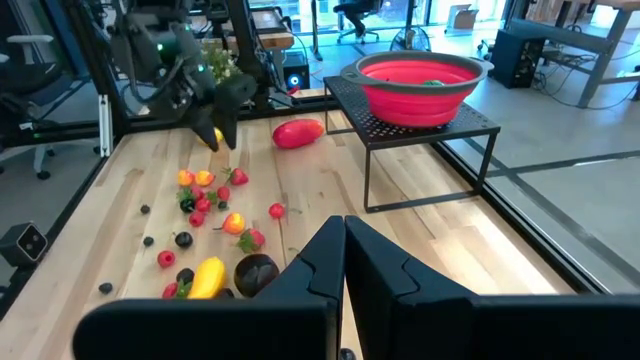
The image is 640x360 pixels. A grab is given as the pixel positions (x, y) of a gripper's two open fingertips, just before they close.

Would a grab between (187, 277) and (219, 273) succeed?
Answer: No

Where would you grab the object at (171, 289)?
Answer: [[192, 265], [223, 303]]

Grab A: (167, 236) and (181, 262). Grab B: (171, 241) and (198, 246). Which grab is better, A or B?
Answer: B

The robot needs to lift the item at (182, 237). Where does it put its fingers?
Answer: [[170, 249], [199, 238]]

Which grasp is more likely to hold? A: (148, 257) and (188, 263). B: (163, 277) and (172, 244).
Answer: A

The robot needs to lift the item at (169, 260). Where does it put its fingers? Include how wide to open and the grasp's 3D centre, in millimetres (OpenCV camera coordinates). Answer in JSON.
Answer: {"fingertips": [[152, 268], [182, 255]], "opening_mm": 43, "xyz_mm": [-217, 119, 469]}

